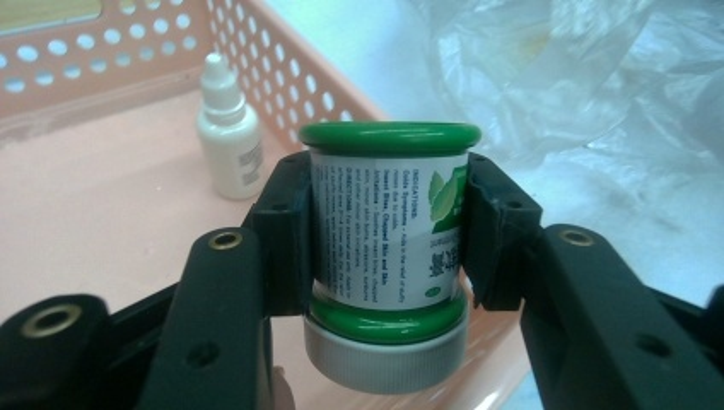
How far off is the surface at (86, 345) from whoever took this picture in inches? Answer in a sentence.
The camera depth at the surface at (86, 345) is 2 inches.

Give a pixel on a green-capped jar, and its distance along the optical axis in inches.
(388, 231), 3 inches

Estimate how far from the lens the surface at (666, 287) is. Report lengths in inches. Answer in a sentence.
The camera is separated from the surface at (666, 287) by 9 inches.

